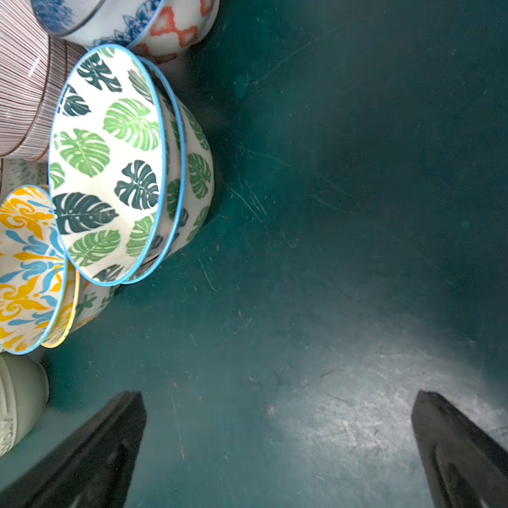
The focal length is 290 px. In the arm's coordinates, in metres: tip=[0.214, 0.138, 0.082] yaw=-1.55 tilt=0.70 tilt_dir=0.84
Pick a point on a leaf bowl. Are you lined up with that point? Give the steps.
Leaf bowl: pixel (109, 154)
Where the gripper would land if lowered straight down: (340, 346)
Gap right in the picture ≈ -0.166 m
Gap up in the picture ≈ 0.116 m
Picture right, in the arm's axes = (cos(yaw), sin(yaw)) = (cos(-1.55), sin(-1.55)) = (0.021, -1.000)
Picture up, in the arm's axes = (-sin(yaw), cos(yaw)) = (1.000, 0.021)
Move = gap right × picture right + gap up × picture up = -0.166 × (0.021, -1.000) + 0.116 × (1.000, 0.021) = (0.113, 0.168) m
Goal = tip + move = (0.214, 0.138) + (0.113, 0.168) = (0.327, 0.306) m
Distance to move = √(0.113² + 0.168²) = 0.202 m
Lined up (within 0.02 m)? 0.202 ≥ 0.02, so no
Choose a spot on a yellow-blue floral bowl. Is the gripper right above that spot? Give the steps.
Yellow-blue floral bowl: pixel (24, 263)
Where the gripper would land if lowered straight down: (340, 346)
Gap right in the picture ≈ -0.282 m
Gap up in the picture ≈ 0.037 m
Picture right, in the arm's axes = (cos(yaw), sin(yaw)) = (cos(-1.55), sin(-1.55)) = (0.021, -1.000)
Picture up, in the arm's axes = (-sin(yaw), cos(yaw)) = (1.000, 0.021)
Move = gap right × picture right + gap up × picture up = -0.282 × (0.021, -1.000) + 0.037 × (1.000, 0.021) = (0.031, 0.283) m
Goal = tip + move = (0.214, 0.138) + (0.031, 0.283) = (0.245, 0.421) m
Distance to move = √(0.031² + 0.283²) = 0.285 m
Lined up (within 0.02 m)? 0.285 ≥ 0.02, so no
